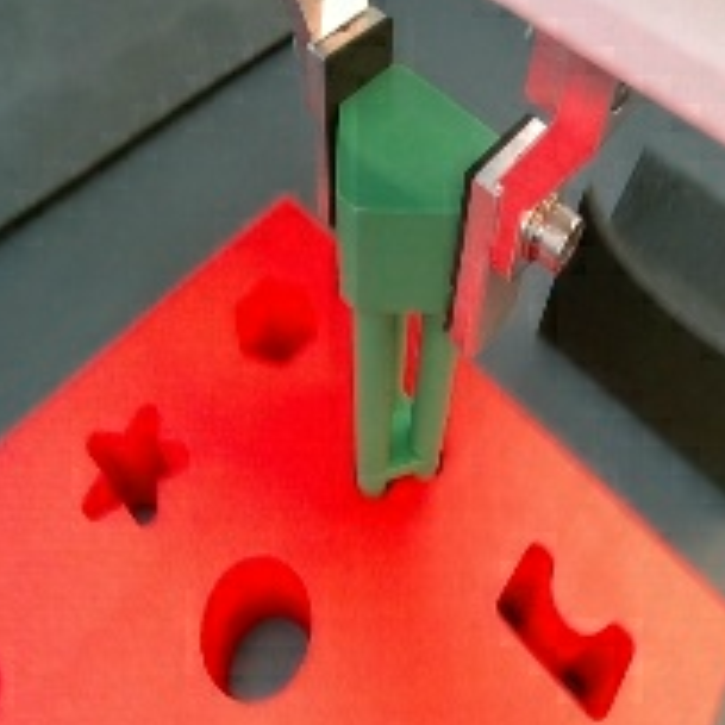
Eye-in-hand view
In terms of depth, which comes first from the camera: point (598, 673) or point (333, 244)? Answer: Point (598, 673).
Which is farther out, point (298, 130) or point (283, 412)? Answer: Point (298, 130).
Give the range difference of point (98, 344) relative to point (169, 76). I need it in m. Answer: -0.084 m.
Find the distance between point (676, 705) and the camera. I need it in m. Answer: 0.169 m.
